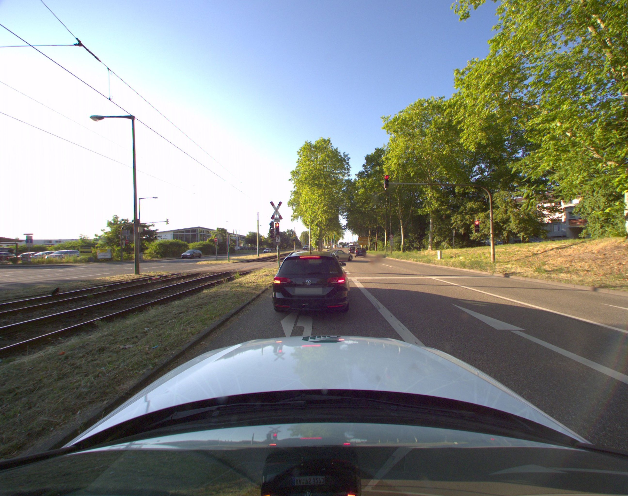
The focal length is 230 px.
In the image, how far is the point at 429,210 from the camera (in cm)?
2925

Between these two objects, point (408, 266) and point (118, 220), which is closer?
point (408, 266)

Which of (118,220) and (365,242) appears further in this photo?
(365,242)

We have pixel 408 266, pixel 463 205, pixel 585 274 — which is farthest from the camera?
pixel 463 205

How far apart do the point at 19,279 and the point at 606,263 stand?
32946mm

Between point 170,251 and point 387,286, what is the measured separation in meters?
51.2

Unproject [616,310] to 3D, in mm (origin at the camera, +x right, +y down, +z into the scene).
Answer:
(6829, 1444, 5384)

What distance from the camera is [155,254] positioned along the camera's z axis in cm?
4394

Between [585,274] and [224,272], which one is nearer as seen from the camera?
[585,274]

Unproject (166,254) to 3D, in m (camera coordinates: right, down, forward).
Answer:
(-30.08, 1.60, 46.53)

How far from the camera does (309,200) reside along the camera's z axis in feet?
122

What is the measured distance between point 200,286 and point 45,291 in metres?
5.46

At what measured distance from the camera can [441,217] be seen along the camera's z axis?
1373 inches

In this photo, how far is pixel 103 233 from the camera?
1480 inches

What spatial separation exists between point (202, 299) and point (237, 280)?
3.95 meters

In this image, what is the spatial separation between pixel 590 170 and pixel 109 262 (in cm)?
5100

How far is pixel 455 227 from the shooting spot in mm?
34102

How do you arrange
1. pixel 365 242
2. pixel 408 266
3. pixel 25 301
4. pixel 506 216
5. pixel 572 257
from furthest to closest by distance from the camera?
pixel 365 242
pixel 506 216
pixel 408 266
pixel 572 257
pixel 25 301

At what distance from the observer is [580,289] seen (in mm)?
7994

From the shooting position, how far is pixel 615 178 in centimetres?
1138

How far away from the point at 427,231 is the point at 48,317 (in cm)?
3362

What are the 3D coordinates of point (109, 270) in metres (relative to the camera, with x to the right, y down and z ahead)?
(-18.55, 2.08, 20.87)

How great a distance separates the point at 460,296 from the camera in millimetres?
7088
